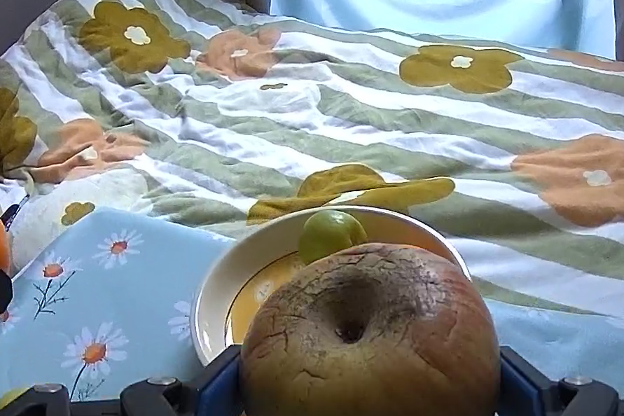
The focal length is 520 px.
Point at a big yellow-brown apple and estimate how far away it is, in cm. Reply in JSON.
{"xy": [368, 370], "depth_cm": 10.4}
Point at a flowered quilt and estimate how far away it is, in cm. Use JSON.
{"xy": [586, 183], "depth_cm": 80.3}
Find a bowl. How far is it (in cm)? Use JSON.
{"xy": [227, 300], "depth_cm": 39.7}
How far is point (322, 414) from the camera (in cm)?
10.2
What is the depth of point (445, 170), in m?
0.87
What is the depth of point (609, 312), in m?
0.60
